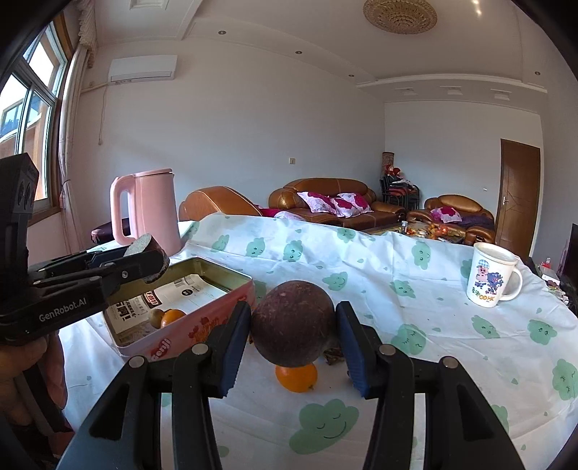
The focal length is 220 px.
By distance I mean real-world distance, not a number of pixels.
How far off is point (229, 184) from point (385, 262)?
8.133ft

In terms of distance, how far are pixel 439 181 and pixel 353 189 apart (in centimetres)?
187.6

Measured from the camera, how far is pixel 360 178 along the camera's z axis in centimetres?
395.9

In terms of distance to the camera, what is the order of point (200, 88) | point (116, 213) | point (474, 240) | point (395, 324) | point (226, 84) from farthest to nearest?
point (474, 240), point (226, 84), point (200, 88), point (116, 213), point (395, 324)

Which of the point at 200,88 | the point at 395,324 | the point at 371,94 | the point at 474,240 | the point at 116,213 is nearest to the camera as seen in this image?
the point at 395,324

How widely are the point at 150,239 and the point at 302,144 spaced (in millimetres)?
3289

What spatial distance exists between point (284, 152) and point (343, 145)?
4.107ft

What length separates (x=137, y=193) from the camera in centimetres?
41.4

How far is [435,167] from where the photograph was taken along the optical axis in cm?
345.8

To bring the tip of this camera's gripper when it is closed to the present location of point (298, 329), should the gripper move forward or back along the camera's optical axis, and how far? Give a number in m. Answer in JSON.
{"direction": "back", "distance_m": 0.029}

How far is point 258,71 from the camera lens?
2.284 m

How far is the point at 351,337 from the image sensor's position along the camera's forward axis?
0.086m

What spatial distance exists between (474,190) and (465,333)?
4255 mm

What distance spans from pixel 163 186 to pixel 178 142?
6.986 feet

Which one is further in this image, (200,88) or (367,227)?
(367,227)

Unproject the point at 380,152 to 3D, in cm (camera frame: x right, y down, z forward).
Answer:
(192.7, -208.1, 420.3)

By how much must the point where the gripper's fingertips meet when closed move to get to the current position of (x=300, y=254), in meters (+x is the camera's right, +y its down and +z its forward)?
(0.017, -0.025, 0.356)

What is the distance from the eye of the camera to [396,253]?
1.417 feet

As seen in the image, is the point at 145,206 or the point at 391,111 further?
the point at 391,111

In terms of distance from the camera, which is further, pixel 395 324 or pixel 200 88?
pixel 200 88

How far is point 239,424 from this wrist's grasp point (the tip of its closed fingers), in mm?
120

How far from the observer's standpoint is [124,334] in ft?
0.715

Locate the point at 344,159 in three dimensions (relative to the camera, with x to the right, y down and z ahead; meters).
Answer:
(0.929, -1.578, 3.620)

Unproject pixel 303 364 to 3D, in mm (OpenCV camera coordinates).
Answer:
(6, 60, 105)

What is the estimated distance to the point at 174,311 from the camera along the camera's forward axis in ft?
0.775

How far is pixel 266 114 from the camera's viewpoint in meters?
2.567

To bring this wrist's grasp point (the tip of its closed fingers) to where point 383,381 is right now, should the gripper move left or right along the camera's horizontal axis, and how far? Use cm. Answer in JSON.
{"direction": "right", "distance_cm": 3.0}
